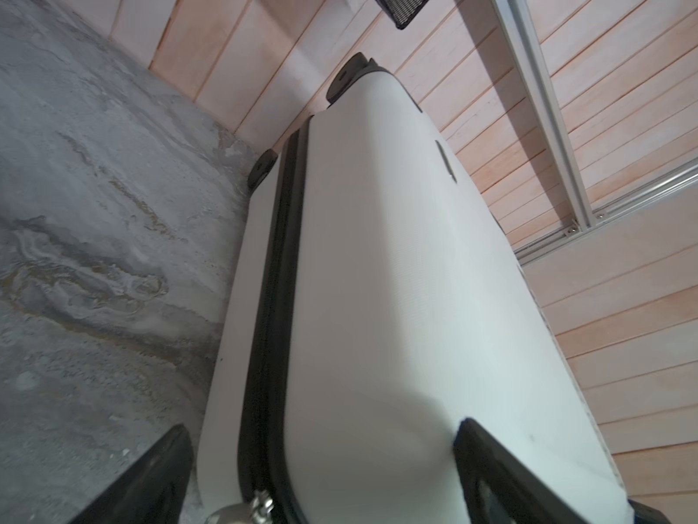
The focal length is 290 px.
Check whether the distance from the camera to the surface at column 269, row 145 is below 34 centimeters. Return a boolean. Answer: False
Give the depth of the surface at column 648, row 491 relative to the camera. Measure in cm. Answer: 60.2 centimeters
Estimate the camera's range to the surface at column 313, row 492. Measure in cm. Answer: 11.9 centimeters
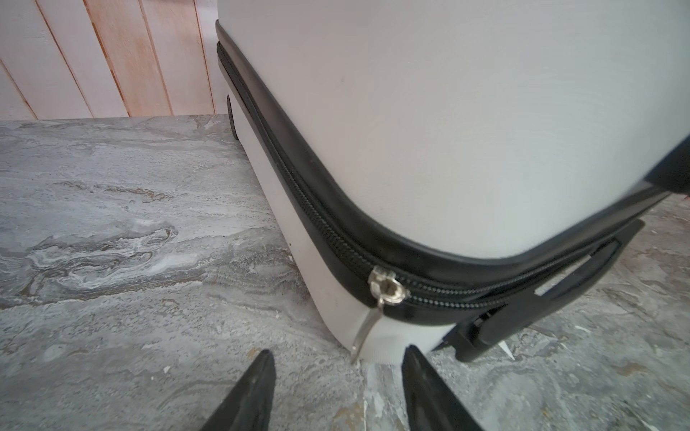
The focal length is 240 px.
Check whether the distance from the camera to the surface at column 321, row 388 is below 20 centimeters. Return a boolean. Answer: True
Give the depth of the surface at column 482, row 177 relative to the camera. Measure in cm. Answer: 6.0 centimeters
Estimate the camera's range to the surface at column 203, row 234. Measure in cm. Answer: 23.4 centimeters
